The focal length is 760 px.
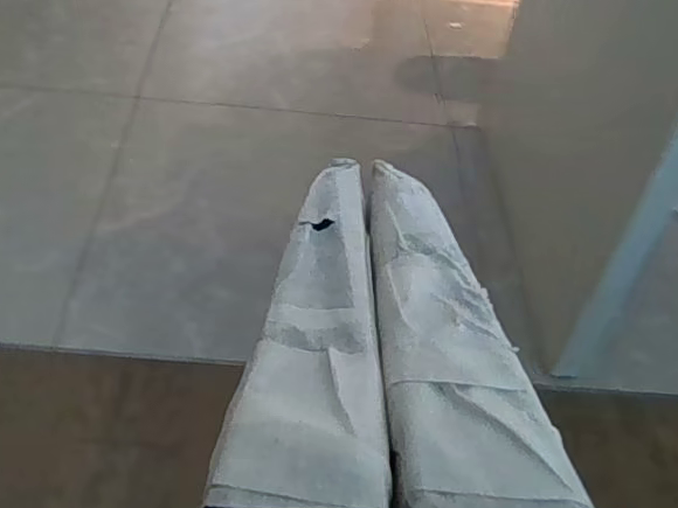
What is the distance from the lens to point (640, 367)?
3.619ft

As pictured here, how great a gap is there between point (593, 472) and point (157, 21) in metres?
1.257

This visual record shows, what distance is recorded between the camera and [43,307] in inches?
40.21

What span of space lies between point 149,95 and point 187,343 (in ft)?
2.021

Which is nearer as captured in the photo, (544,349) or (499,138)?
(544,349)

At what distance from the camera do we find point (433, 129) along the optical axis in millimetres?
1477

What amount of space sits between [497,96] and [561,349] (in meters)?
0.565

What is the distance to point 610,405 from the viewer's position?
3.440ft

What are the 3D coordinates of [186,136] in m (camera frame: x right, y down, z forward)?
(-0.277, -0.213, 1.351)

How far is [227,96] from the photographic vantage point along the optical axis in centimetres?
146.5

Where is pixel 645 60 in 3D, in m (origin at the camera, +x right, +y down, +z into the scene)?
(0.337, -0.215, 0.852)

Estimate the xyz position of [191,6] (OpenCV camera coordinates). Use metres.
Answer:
(-0.343, -0.573, 1.716)

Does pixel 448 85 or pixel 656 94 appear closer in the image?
pixel 656 94

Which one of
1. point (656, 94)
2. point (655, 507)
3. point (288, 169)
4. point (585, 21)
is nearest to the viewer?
point (656, 94)

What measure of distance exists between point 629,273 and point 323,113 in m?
0.720

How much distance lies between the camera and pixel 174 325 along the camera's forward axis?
40.73 inches

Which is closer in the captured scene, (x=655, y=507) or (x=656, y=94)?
(x=656, y=94)

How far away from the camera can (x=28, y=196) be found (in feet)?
3.854

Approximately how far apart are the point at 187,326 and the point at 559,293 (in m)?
0.508

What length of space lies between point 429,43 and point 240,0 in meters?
0.457

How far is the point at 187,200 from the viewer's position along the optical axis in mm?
1223

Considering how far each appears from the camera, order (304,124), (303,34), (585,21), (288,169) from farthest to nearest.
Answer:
1. (303,34)
2. (304,124)
3. (288,169)
4. (585,21)

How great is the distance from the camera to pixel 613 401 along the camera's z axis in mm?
1052
